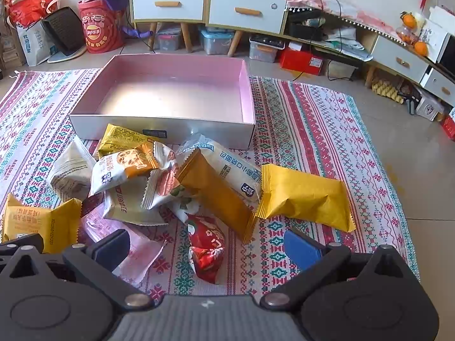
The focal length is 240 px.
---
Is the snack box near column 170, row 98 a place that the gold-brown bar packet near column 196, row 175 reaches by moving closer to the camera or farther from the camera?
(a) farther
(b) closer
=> (a)
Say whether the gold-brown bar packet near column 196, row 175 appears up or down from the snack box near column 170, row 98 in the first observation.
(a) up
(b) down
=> (b)
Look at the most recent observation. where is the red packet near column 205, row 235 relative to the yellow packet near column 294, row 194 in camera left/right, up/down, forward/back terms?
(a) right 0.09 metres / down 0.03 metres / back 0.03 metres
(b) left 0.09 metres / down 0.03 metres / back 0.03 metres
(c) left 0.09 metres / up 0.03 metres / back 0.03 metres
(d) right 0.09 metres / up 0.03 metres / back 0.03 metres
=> (b)
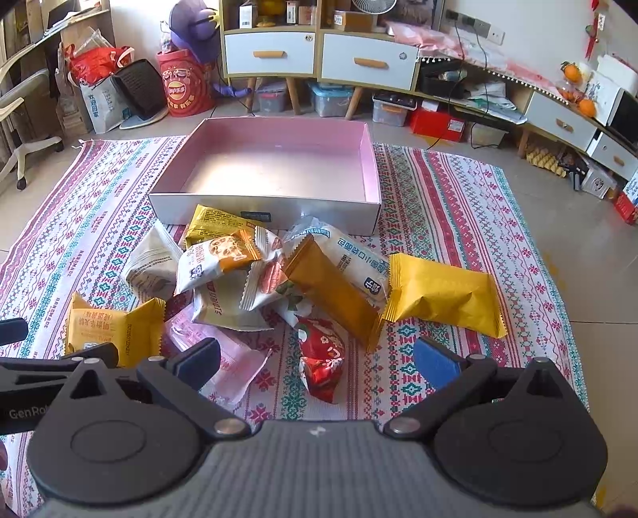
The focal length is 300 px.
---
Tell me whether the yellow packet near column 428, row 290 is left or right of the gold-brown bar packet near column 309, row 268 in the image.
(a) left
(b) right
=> (b)
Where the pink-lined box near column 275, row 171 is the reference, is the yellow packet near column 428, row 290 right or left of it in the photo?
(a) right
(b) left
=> (a)
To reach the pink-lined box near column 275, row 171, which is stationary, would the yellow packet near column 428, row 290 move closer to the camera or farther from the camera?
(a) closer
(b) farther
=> (b)
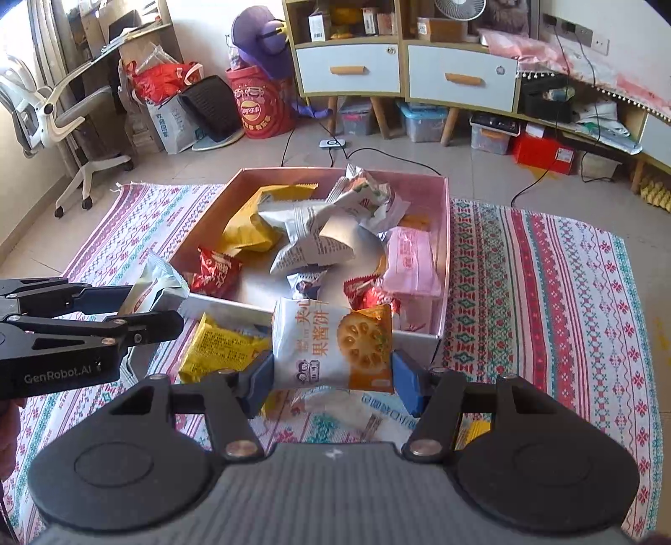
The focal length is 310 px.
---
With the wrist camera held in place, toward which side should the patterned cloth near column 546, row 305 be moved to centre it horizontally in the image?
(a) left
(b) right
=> (a)
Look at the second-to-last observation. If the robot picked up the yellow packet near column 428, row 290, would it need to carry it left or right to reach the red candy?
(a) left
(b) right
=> (a)
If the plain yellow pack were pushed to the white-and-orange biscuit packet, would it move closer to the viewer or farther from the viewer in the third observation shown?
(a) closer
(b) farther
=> (a)
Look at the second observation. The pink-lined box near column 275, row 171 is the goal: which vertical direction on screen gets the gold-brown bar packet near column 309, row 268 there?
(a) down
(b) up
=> (b)
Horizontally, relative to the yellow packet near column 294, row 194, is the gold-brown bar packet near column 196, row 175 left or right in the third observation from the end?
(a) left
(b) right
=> (a)
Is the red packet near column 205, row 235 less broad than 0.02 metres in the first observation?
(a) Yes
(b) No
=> (b)
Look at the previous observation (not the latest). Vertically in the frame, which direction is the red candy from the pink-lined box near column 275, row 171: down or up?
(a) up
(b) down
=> (b)
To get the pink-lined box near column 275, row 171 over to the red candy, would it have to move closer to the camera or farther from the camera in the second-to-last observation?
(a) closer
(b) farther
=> (a)
